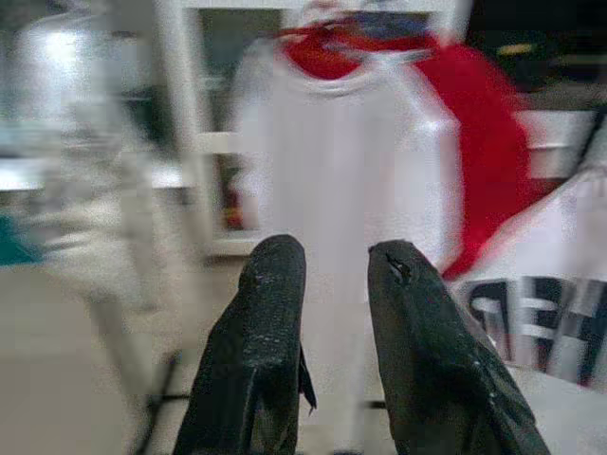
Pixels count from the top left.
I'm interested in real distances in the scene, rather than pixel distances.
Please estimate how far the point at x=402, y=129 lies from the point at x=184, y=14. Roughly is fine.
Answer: about 72 cm
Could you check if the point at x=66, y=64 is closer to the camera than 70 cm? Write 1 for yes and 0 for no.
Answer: 1
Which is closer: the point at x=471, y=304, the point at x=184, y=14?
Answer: the point at x=471, y=304
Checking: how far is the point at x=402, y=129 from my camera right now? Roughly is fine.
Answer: about 36 cm
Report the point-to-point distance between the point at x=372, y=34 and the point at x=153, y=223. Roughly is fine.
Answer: about 30 cm
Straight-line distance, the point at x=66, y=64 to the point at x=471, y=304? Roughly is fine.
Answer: about 45 cm
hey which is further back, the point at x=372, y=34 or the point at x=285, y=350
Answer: the point at x=372, y=34
